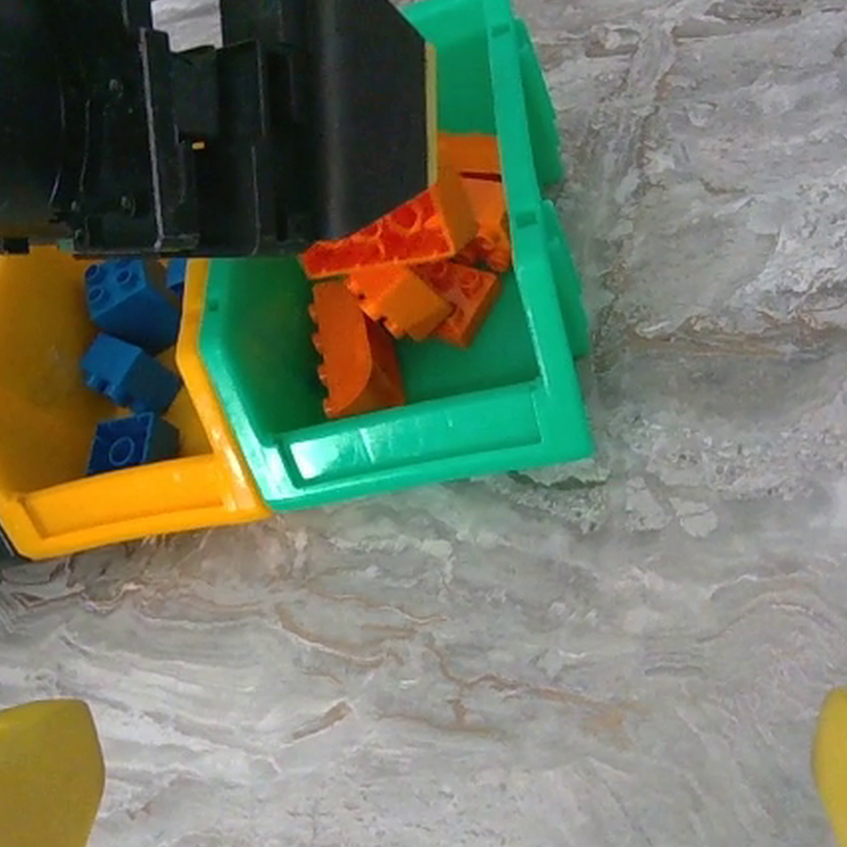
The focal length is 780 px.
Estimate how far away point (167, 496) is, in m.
0.294
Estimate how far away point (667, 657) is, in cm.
24.2
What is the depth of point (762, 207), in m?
0.295
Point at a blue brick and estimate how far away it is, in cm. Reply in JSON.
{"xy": [118, 369], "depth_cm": 34.3}
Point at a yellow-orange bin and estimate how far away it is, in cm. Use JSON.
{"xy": [20, 417], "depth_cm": 32.3}
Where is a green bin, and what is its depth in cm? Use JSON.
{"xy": [492, 407], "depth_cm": 25.1}
